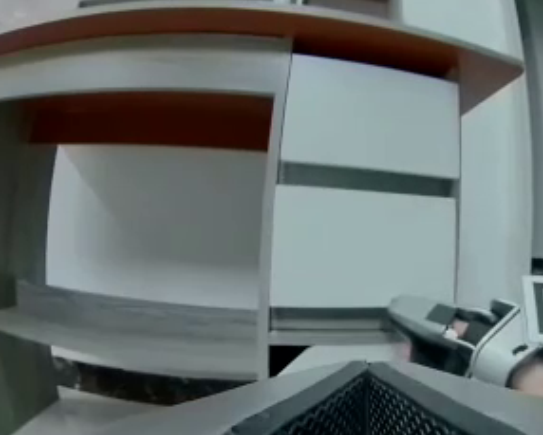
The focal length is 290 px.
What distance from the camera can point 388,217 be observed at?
29.1 cm

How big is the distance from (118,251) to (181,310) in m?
0.30

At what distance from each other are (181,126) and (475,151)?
78.6 centimetres

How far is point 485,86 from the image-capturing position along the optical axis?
30.6 cm

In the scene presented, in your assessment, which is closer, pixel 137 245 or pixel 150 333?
pixel 150 333

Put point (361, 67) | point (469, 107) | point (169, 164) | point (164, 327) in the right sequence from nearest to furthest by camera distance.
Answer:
point (361, 67)
point (469, 107)
point (164, 327)
point (169, 164)

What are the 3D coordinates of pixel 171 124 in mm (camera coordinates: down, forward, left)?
(-145, 457, 161)

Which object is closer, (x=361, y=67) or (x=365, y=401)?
(x=365, y=401)

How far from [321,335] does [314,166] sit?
0.18 m

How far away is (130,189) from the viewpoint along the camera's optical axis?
0.73m

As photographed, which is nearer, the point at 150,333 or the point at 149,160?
the point at 150,333

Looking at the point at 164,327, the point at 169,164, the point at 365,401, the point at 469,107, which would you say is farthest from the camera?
the point at 169,164

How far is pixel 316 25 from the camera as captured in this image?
27.7cm

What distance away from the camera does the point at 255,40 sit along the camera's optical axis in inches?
12.17

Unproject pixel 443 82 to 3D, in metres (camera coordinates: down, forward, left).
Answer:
(-0.161, 0.273, -0.189)

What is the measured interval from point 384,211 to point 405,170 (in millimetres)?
51

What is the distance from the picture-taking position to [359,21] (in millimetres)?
258

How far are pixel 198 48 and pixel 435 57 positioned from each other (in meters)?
0.28

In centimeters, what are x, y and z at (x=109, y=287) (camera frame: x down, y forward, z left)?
(17.4, 73.0, 42.4)

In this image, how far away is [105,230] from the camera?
0.73m

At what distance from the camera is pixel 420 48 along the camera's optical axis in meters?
0.27

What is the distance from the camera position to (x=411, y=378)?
3.26 inches

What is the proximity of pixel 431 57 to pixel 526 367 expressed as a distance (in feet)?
1.12
